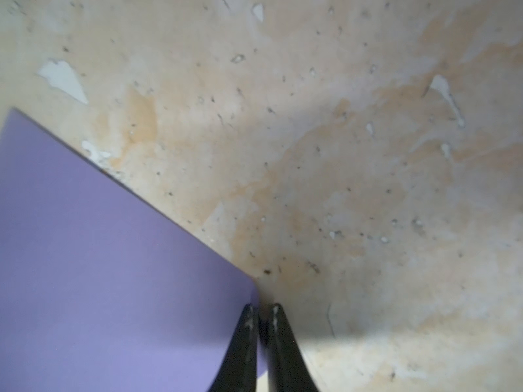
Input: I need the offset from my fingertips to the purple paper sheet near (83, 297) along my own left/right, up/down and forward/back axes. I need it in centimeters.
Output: 8 left / 0 up / 0 forward
